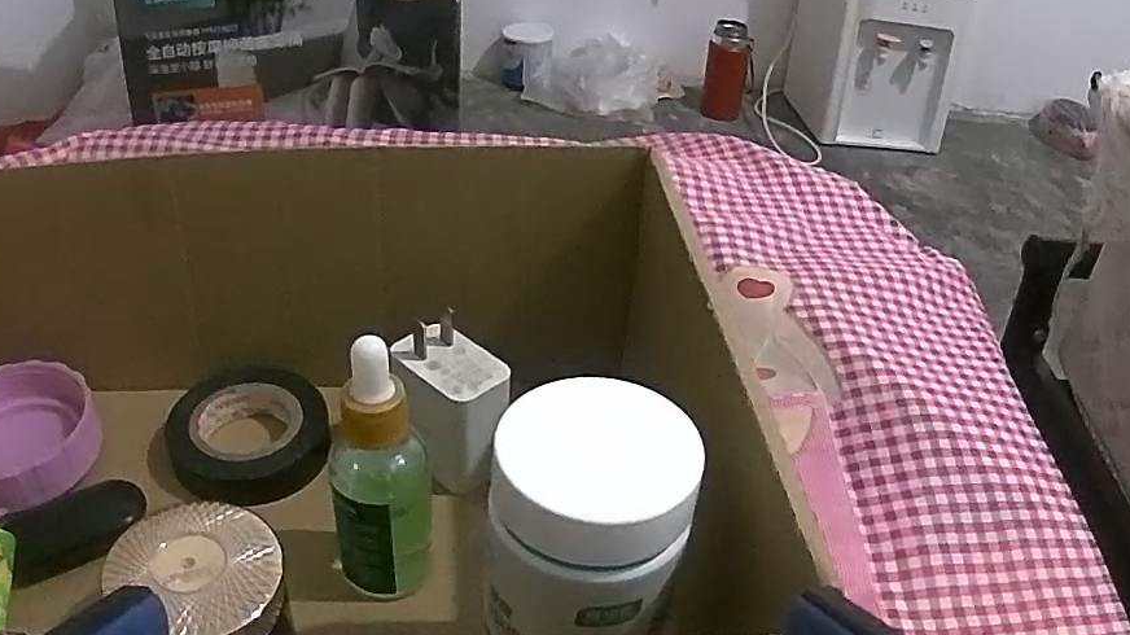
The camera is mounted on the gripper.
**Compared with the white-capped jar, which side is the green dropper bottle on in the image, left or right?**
left

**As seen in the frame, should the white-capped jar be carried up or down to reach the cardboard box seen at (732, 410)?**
up

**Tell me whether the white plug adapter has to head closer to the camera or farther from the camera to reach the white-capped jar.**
closer

